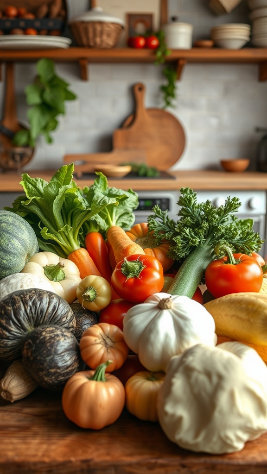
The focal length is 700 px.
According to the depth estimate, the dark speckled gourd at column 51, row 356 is 45.0 in from the camera.
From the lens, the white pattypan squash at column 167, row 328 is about 44.6 in away.
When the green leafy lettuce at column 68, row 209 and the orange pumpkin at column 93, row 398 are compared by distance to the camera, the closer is the orange pumpkin.
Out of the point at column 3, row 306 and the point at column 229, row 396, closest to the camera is the point at column 229, row 396.
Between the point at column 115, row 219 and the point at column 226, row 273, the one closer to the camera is the point at column 226, row 273.
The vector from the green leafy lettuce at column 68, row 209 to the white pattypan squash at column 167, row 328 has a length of 18.8 in.
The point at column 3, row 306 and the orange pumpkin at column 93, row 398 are 9.3 in apart.
